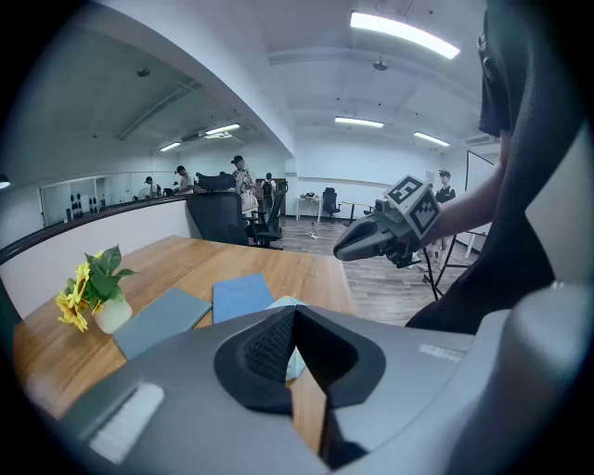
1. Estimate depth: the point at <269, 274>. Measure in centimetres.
45
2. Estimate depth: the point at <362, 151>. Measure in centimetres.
370
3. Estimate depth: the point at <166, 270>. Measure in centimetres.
40
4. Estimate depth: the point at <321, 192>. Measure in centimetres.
440
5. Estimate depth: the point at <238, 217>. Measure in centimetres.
124
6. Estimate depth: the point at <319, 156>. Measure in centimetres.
398
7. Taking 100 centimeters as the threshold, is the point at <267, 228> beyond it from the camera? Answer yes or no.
yes
